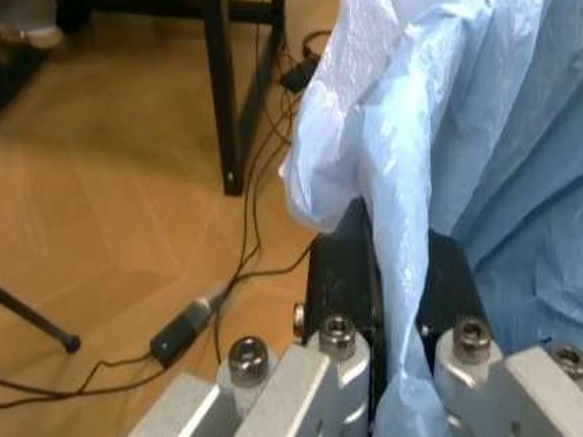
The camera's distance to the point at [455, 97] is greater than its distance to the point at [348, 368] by 41 mm.
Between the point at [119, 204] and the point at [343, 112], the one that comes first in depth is the point at [343, 112].
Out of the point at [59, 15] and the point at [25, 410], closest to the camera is the point at [25, 410].
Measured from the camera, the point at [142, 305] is 1157 mm away.
